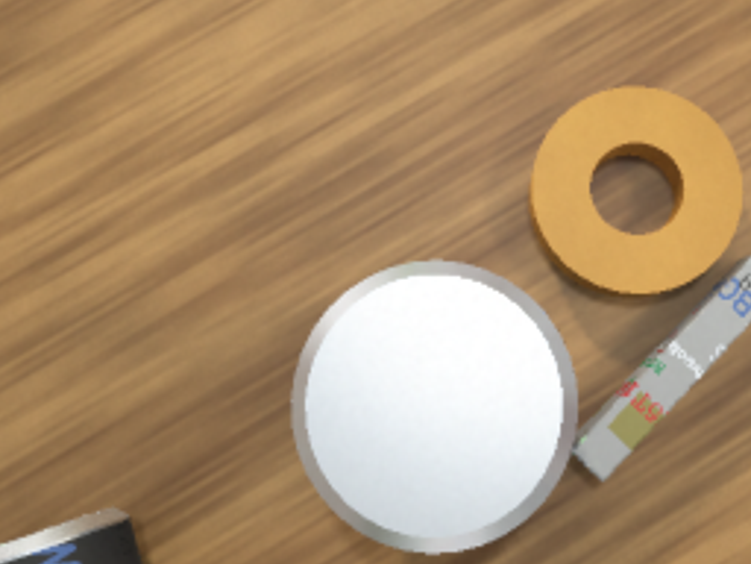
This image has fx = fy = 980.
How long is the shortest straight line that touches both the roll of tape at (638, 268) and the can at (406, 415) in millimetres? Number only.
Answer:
25
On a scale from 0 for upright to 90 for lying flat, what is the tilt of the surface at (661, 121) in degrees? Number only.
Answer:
90
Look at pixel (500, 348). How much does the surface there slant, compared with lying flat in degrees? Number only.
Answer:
0
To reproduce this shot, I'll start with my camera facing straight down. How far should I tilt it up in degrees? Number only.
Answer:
8
